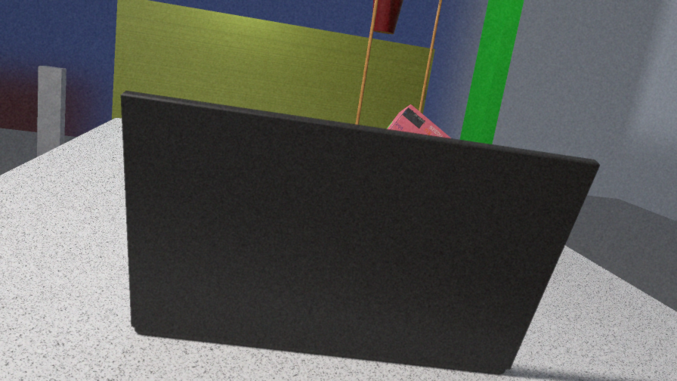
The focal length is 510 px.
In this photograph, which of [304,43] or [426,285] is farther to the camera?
[304,43]

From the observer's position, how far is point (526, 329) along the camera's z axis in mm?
421

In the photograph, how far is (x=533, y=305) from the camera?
1.342 feet

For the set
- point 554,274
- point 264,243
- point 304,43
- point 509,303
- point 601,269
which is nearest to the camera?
point 264,243

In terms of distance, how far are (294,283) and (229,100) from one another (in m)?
1.24

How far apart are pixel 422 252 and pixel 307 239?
8.7cm

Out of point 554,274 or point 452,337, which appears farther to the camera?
point 554,274

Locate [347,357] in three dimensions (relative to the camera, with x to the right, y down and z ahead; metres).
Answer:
(0.007, 0.142, 0.435)

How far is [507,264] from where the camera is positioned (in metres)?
0.39

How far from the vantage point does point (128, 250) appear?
1.254 feet

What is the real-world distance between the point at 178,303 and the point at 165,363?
45 mm

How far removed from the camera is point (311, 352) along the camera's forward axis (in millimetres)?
432

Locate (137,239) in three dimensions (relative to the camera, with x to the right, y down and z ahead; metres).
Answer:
(-0.149, 0.036, 0.378)

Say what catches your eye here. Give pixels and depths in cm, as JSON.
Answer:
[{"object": "laptop", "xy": [338, 234], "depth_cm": 37.6}]

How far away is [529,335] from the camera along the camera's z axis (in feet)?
1.74

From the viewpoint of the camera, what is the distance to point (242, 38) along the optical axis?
151.2 centimetres

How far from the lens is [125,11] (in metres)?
1.44

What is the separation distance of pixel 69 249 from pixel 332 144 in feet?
1.25
